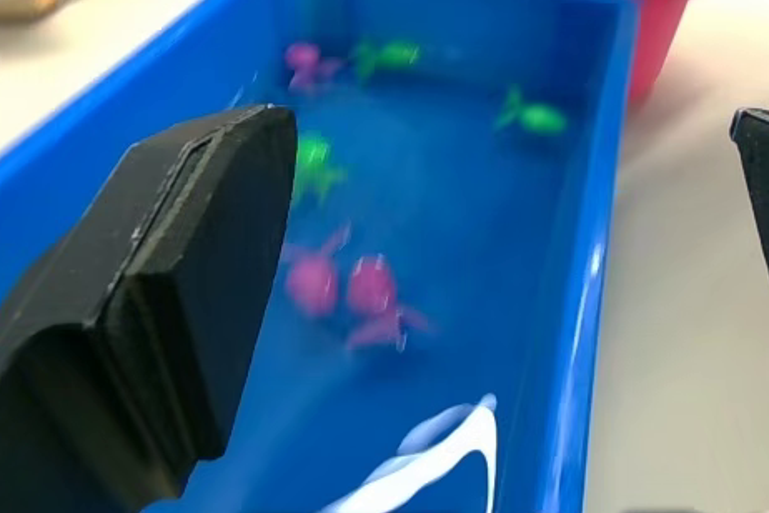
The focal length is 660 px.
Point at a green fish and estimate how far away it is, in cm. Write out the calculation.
Pixel: (541, 120)
Edges: (504, 107), (562, 131)
Span in pixels = √((562 − 504)² + (131 − 107)²) = 63 px
Real span ≈ 3.4 cm
Depth = focal length × real span ÷ span in pixels = 660 × 3.4 ÷ 63 = 35.6 cm
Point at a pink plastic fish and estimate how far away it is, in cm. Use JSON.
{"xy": [372, 287], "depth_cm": 23.6}
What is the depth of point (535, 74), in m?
0.345
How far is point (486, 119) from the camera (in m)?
0.337
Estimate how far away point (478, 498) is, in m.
0.189
